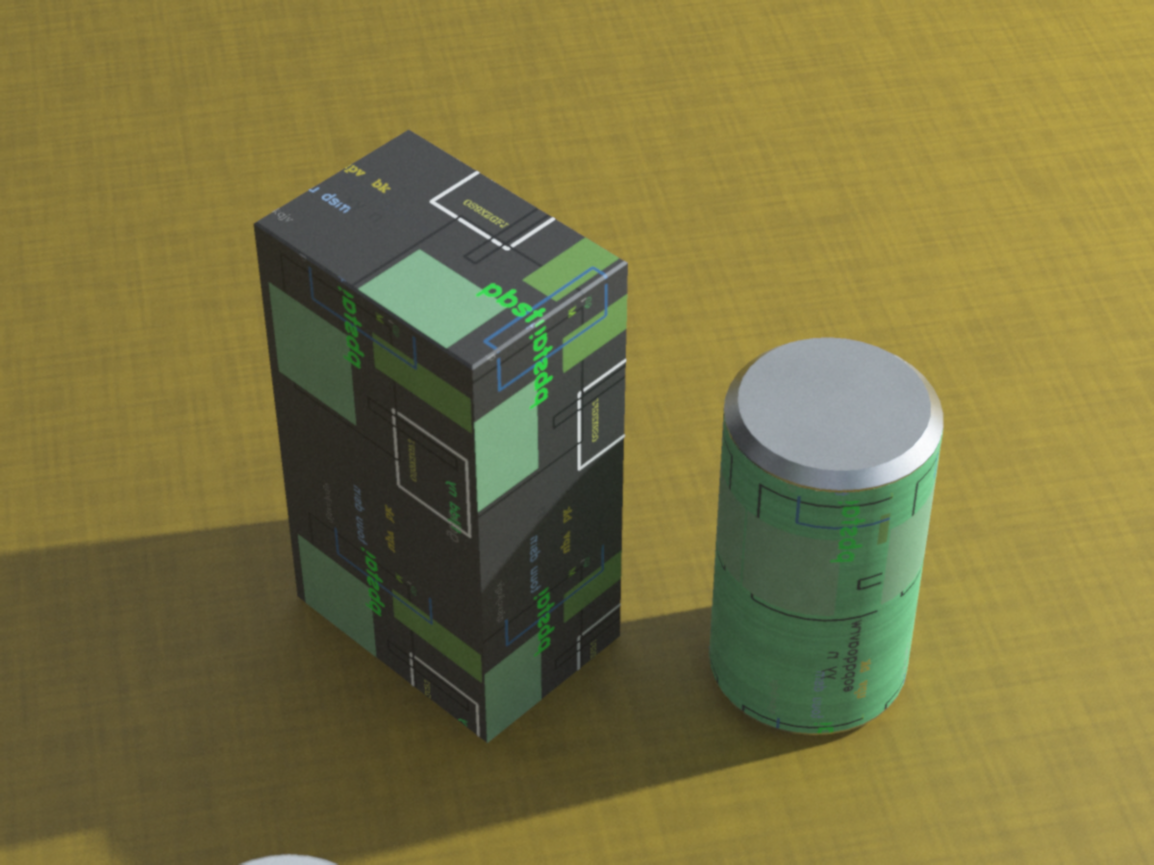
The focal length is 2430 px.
1. Determine whether pixel [1003, 6] is positioned farther from the camera than pixel [295, 388]. (Y/N)
Y
2. Which is nearest the camera out of pixel [633, 379] and the can near [821, 532]?
The can near [821, 532]
3. Depth check: is pixel [112, 556] in front of the box near [449, 425] from the camera's point of view? (Y/N)
N
